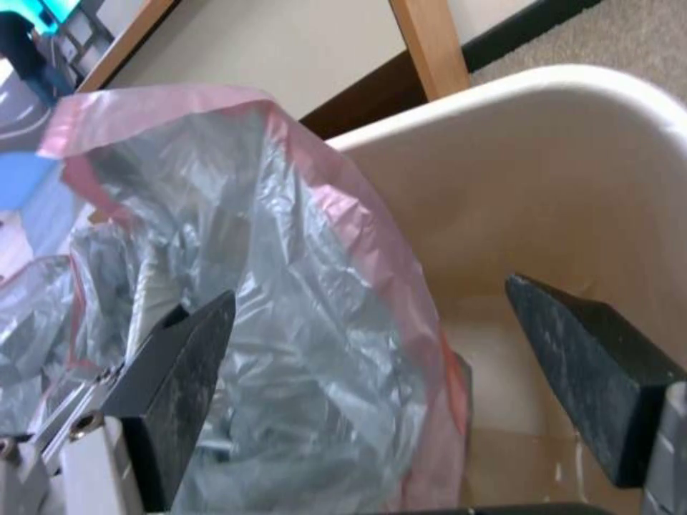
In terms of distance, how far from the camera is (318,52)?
38.1 cm

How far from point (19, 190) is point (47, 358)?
431.3 centimetres

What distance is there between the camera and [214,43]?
37.7 centimetres

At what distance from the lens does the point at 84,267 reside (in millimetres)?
807

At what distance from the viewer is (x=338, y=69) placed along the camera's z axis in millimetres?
392

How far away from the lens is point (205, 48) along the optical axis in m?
0.38

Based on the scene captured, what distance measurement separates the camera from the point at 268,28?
365mm

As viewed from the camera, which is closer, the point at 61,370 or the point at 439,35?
the point at 439,35

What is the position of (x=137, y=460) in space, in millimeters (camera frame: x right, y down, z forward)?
(-46, 33, 76)

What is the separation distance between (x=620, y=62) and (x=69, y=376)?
1158 mm

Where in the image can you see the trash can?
(572,179)

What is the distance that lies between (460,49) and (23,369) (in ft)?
3.68

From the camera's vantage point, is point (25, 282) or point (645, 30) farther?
point (25, 282)

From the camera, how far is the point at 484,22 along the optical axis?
711mm

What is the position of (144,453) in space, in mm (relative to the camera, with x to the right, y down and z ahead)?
(-44, 32, 76)

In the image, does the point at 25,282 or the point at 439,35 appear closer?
the point at 439,35

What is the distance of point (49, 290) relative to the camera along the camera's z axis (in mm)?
893

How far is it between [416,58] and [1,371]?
1.05 m
